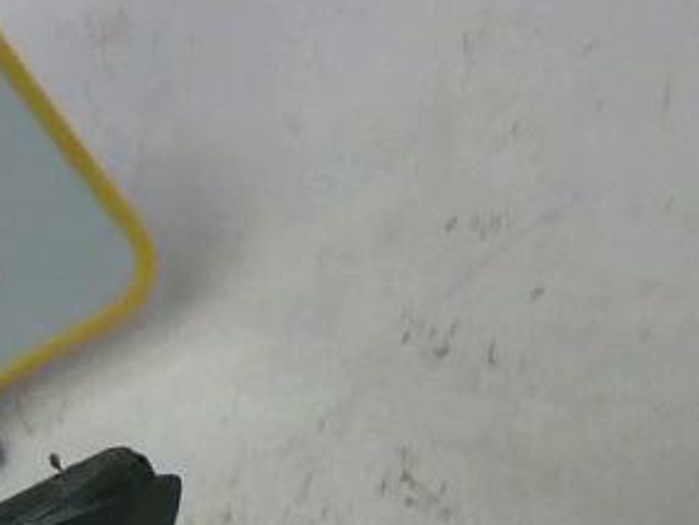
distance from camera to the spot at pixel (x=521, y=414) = 358 millimetres
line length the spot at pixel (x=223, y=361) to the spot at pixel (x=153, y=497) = 257 millimetres
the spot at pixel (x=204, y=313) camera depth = 416 millimetres
